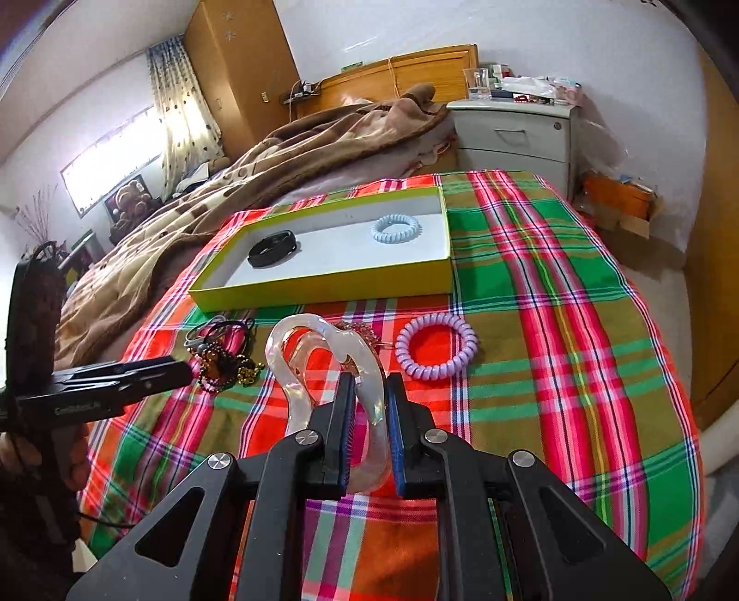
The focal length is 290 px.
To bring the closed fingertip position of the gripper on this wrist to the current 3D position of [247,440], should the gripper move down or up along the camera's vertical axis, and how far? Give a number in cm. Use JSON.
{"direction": "down", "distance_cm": 5.1}

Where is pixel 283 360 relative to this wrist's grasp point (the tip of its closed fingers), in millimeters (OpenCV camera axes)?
(-41, -13, 1)

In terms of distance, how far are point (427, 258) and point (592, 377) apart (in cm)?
17.6

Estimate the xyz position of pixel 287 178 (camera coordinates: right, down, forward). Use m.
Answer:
(-0.200, -0.329, 0.634)

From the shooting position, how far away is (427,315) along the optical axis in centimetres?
19.7

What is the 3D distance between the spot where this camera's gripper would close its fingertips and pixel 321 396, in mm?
65

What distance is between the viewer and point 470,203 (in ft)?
1.05

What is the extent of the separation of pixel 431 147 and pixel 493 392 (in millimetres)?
890

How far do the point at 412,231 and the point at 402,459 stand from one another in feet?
0.82

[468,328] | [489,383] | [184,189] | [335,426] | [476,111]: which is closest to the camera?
[335,426]

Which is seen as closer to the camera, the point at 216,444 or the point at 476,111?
the point at 216,444

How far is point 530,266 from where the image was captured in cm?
21.4

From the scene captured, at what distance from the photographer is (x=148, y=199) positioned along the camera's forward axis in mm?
1599

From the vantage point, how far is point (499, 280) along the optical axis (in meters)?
0.21

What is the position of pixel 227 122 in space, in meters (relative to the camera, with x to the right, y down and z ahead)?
(-1.143, -1.534, 1.736)

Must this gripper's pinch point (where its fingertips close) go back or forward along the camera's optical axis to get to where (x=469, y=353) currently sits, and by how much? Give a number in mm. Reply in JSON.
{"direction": "forward", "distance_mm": 38}

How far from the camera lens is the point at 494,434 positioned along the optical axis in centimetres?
13.5

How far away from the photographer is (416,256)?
0.862 feet

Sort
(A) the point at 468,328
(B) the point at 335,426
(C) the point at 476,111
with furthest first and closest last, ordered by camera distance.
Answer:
(C) the point at 476,111, (A) the point at 468,328, (B) the point at 335,426

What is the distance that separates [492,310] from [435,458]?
151mm

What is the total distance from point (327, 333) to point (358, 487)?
71 millimetres

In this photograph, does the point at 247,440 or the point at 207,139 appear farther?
the point at 207,139

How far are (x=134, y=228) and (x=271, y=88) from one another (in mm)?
1439

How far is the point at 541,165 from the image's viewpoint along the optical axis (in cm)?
65.4

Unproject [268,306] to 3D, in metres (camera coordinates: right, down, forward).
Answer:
(-0.097, -0.004, 0.266)

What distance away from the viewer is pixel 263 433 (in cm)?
16.8

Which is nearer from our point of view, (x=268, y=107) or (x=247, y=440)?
(x=247, y=440)
